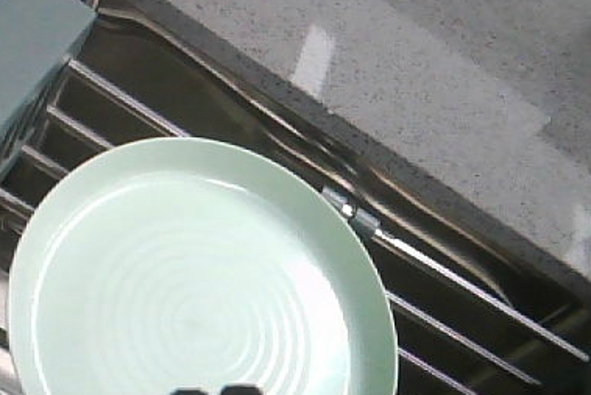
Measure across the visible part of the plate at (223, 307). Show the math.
True span ≈ 18.6 cm
Endpoints: (11, 269), (394, 339)
Apparent span = √((394 − 11)² + (339 − 269)²) = 389 px
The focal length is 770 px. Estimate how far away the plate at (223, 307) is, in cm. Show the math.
Depth = focal length × true span ÷ apparent span = 770 × 18.6 ÷ 389 = 36.8 cm
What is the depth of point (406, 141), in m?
0.459
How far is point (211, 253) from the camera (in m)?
0.392
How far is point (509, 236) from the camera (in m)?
0.457
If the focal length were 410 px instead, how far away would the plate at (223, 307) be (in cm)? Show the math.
Depth = focal length × true span ÷ apparent span = 410 × 18.6 ÷ 389 = 19.6 cm
